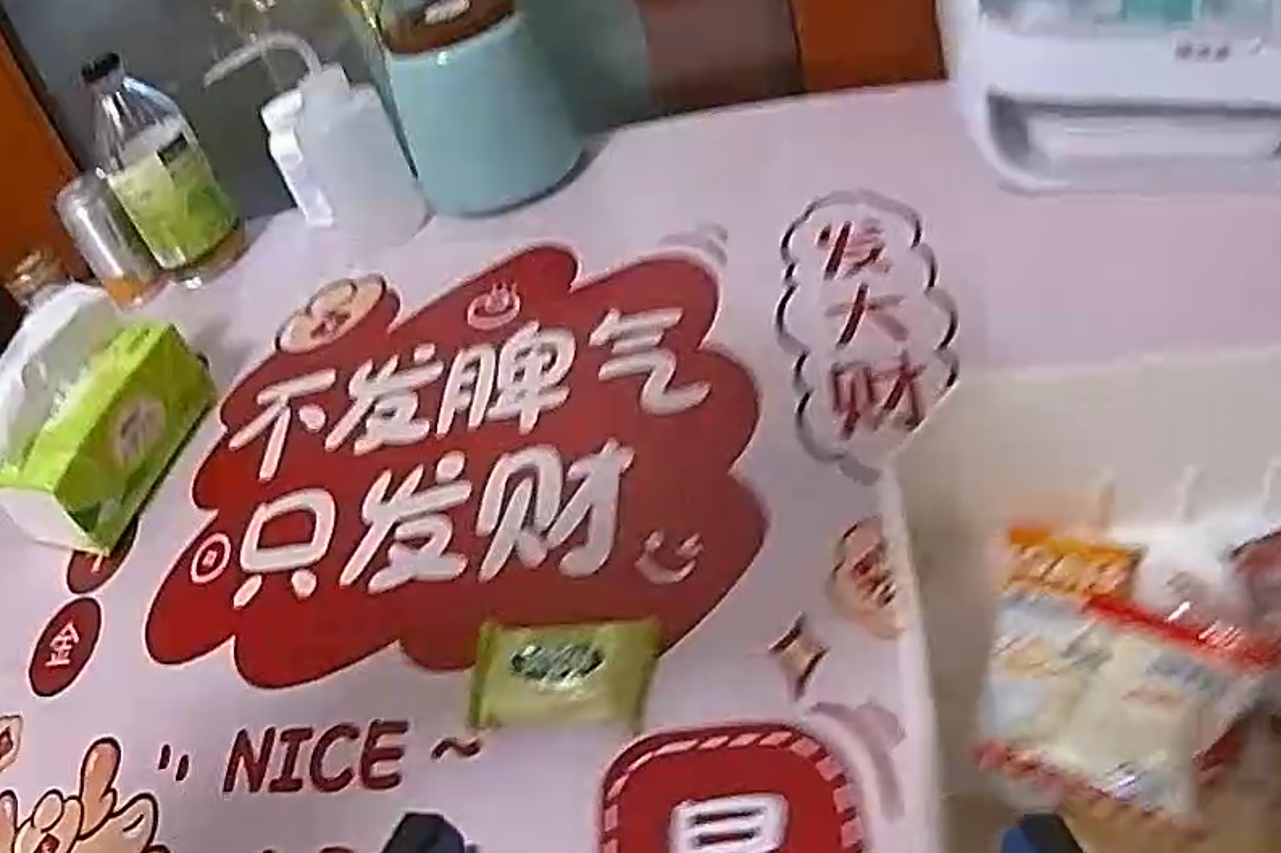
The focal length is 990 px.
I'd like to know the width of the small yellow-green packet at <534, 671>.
About 3.9 cm, judging by the image.
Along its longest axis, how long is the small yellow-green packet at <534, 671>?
Roughly 7.1 cm.
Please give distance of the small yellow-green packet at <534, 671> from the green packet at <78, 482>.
I'd say 31.1 cm.
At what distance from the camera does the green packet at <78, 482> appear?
Its depth is about 45.8 cm.
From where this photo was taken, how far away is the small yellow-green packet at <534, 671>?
About 37.0 cm.
